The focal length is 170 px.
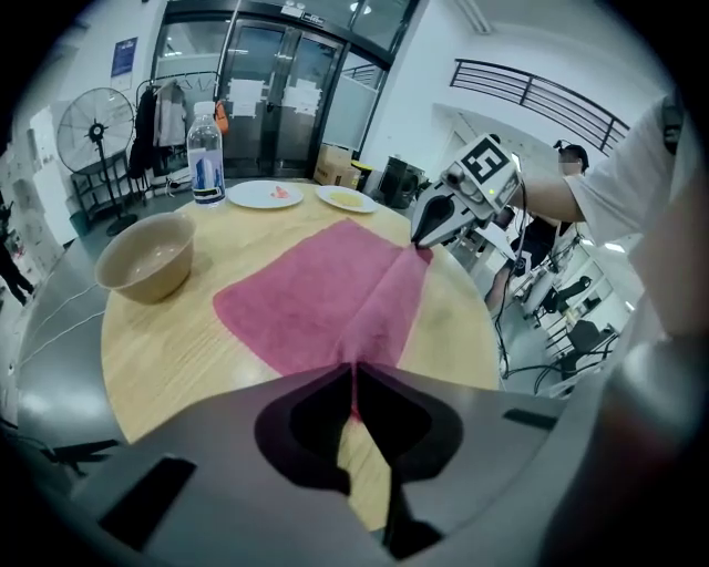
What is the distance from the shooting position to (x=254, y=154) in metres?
2.005

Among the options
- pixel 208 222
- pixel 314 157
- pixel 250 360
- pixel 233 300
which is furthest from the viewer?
pixel 314 157

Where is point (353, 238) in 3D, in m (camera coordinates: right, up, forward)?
(0.003, 0.074, 0.278)

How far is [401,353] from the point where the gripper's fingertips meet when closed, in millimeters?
66

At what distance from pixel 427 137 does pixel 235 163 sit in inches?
154.05

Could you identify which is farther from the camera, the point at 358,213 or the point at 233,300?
the point at 358,213

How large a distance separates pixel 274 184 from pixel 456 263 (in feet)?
1.514

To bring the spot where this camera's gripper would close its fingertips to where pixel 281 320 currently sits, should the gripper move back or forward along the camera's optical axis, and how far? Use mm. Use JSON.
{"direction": "forward", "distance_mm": 36}

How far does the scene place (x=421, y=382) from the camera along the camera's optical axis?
7.4 centimetres

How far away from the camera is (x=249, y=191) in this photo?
292 mm

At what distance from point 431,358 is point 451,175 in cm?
25.3

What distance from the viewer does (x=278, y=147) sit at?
212.6cm

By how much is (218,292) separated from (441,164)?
16.813 ft

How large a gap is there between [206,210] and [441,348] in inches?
16.29

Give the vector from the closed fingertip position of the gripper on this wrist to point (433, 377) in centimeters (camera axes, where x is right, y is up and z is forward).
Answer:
(7.5, -4.4, 3.7)

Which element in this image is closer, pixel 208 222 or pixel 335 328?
pixel 335 328

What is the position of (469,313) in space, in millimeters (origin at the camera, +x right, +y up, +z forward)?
(187, -51, 233)

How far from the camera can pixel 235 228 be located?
21.3cm

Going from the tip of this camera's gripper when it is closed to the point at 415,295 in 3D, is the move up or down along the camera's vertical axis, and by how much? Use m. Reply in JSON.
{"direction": "up", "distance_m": 0.036}

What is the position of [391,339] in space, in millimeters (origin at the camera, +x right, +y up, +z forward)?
(38, -57, 157)

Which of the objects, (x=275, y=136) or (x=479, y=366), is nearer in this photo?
(x=479, y=366)

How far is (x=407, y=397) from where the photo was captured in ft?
0.203

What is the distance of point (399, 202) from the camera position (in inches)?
116.24

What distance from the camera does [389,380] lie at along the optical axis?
8.0 cm

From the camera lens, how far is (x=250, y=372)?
0.109 metres

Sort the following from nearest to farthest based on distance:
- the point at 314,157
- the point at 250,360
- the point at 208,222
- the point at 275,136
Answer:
1. the point at 250,360
2. the point at 208,222
3. the point at 275,136
4. the point at 314,157

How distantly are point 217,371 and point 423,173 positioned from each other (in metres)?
3.731
